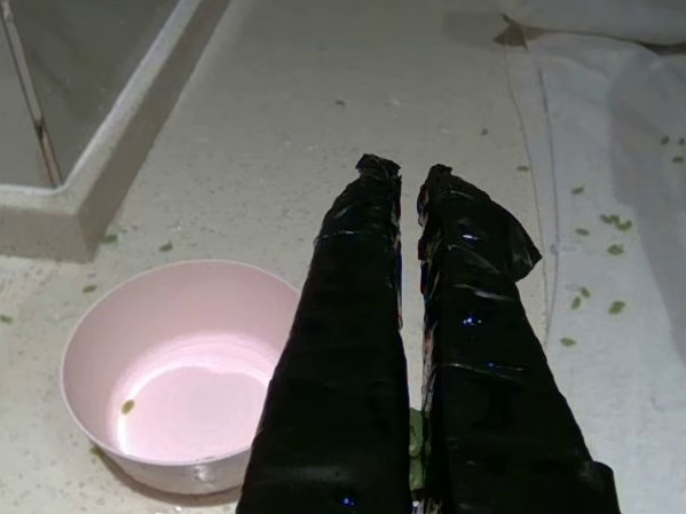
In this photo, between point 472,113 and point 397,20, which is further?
point 397,20

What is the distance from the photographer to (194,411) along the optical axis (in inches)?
14.24

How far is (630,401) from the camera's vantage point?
375mm

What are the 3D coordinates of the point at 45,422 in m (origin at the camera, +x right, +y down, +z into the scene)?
(-0.143, 0.079, 0.359)

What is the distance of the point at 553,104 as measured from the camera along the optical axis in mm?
567

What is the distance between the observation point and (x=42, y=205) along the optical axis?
41.2cm

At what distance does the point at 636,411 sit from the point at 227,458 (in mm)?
200

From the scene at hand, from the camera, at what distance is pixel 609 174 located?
50.3 cm

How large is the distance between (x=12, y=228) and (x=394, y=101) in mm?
291

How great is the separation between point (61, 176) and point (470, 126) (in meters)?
0.29

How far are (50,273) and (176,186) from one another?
0.336ft

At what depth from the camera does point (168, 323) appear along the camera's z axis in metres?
0.38

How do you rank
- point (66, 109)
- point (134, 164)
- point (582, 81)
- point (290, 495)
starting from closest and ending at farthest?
point (290, 495)
point (66, 109)
point (134, 164)
point (582, 81)

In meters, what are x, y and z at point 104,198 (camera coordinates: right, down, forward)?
(-0.142, -0.035, 0.446)

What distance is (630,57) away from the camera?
605 mm

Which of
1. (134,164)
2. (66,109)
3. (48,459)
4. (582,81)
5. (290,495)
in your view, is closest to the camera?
(290,495)

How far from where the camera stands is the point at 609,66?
59.7 cm

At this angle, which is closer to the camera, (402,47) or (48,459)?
(48,459)

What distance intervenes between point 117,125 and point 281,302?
18.2cm

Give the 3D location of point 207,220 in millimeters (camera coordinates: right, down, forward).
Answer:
(-84, -23, 467)

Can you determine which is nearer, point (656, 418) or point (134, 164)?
point (656, 418)

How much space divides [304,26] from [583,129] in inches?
10.26

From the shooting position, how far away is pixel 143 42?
20.63 inches
